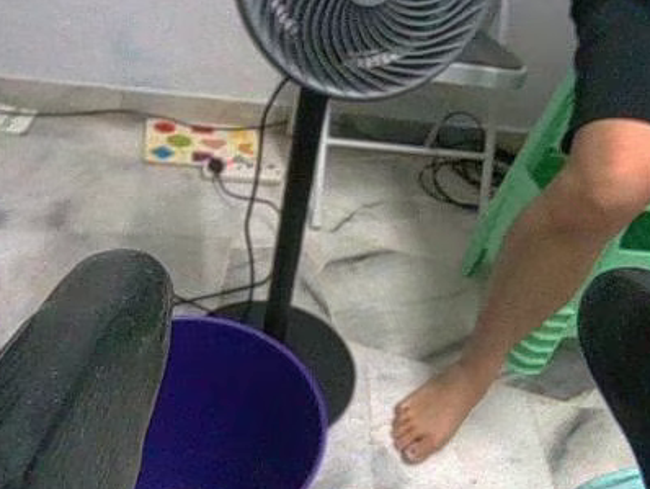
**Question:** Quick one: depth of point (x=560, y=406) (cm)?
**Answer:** 112.3 centimetres.

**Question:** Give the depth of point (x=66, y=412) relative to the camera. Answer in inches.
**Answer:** Approximately 2.5 inches.

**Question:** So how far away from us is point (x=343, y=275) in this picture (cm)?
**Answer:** 127.3 centimetres, roughly.

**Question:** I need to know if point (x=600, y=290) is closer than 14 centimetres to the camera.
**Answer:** Yes

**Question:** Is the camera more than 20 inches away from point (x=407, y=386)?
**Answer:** Yes

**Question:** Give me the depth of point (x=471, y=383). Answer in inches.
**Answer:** Point (x=471, y=383) sits about 39.4 inches away.

